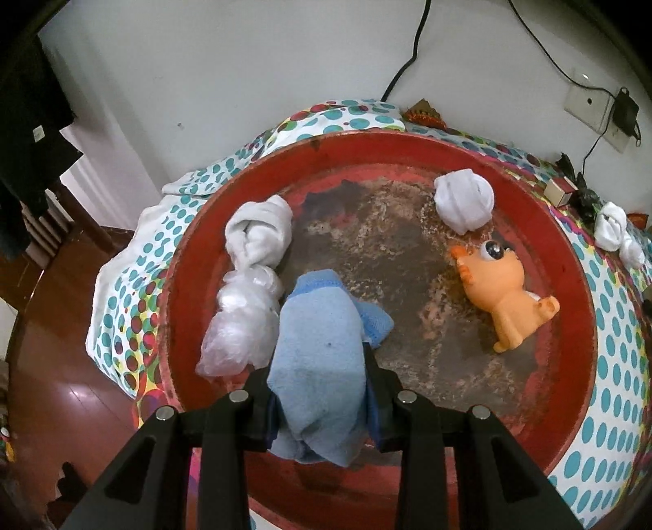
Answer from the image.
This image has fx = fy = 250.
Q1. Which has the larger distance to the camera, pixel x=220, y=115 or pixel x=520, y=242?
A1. Pixel x=220, y=115

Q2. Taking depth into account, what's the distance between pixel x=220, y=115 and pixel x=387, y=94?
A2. 0.33 meters

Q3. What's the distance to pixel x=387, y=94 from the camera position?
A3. 0.29 meters

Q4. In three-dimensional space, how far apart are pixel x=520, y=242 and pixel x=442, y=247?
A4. 0.09 meters

